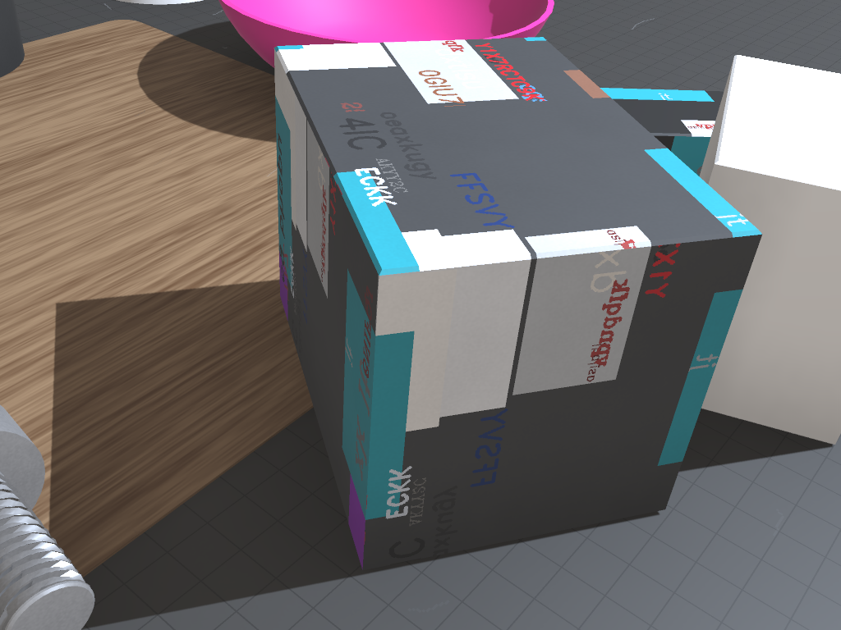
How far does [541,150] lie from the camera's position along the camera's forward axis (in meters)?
0.22

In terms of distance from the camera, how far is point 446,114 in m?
0.23

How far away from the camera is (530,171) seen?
8.15 inches

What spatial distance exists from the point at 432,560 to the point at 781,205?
0.430ft

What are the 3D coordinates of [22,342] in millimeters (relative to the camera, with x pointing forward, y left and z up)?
(283, 126, -9)

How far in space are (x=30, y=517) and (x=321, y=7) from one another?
1.250 ft

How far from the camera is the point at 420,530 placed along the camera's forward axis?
21.9cm

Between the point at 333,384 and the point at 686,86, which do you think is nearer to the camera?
the point at 333,384

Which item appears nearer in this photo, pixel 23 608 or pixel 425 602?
pixel 23 608

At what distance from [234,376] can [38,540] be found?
0.305 ft

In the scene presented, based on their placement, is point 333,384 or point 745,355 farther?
point 745,355

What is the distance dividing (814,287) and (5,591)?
0.21 m

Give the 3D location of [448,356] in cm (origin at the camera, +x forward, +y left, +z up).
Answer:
(18.7, -0.6, -0.9)

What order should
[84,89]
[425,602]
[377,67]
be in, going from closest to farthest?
[425,602] < [377,67] < [84,89]

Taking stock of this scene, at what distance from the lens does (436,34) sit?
51.0 cm

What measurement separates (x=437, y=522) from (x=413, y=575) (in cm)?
1.6

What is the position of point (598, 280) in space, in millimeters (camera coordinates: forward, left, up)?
(187, -37, 7)

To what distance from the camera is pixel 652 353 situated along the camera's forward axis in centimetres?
20.5

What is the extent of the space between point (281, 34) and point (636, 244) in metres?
0.26

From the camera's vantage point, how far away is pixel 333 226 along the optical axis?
0.678 ft

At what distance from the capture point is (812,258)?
24.3 cm

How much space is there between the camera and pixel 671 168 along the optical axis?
21.3cm

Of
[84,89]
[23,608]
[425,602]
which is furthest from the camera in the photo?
[84,89]
